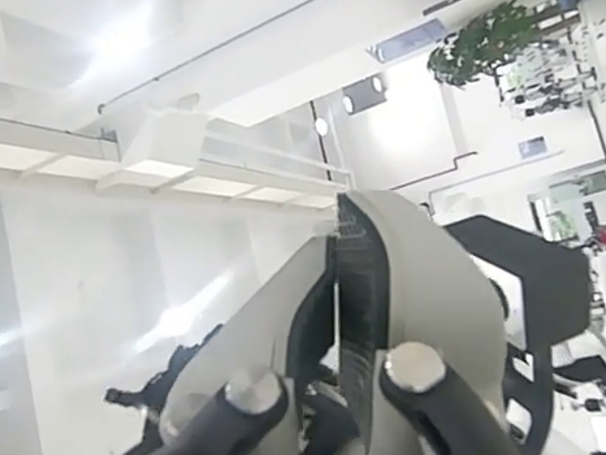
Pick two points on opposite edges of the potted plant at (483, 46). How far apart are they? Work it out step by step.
Actual size ≈ 108.3 cm
Opposite edges: (437, 79), (532, 11)
Size in the image = sqrt((532 - 437)^2 + (79 - 11)^2) = 117 px
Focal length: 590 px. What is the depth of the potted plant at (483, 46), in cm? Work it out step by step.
Depth = focal length * actual size / size in the image = 590 * 108.3 / 117 = 546.1 cm
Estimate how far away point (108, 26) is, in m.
5.99
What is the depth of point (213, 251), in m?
6.73
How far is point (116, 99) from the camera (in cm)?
612.8
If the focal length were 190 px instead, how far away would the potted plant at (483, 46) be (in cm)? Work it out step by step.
Depth = focal length * actual size / size in the image = 190 * 108.3 / 117 = 175.9 cm
